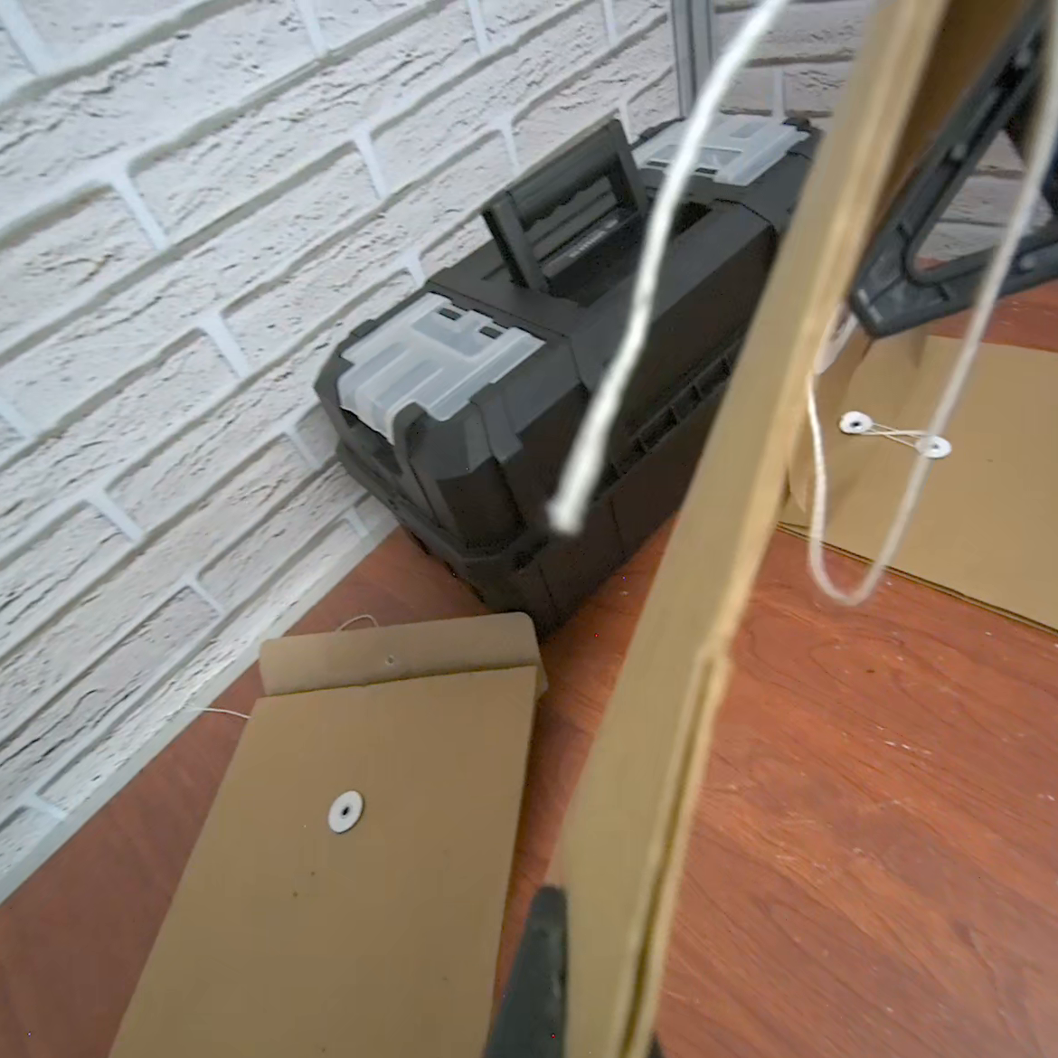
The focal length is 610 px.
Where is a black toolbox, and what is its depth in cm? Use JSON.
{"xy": [458, 386], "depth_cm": 35.7}
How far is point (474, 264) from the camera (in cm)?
44.7
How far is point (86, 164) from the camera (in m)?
0.365
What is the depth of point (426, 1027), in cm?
30.8
